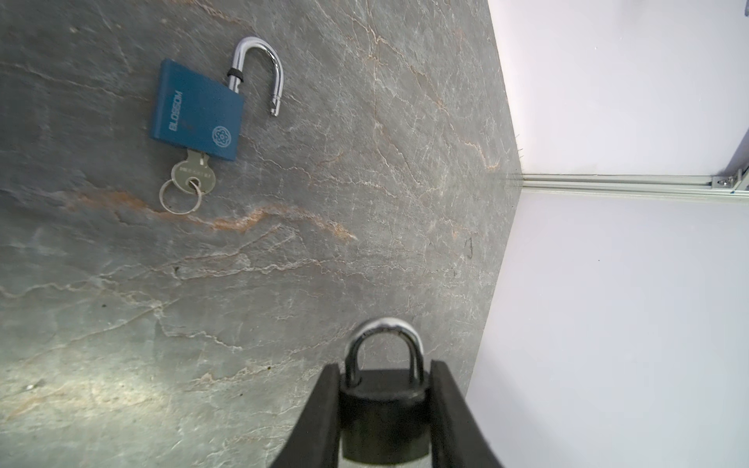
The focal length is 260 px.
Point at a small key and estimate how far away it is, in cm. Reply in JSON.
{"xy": [190, 169], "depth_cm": 13.7}
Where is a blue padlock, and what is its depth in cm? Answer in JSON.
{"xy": [196, 121], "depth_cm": 13.1}
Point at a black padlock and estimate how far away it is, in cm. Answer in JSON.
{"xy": [383, 395], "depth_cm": 8.2}
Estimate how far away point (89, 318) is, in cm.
12.1
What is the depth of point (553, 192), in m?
0.713
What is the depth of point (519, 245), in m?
0.696
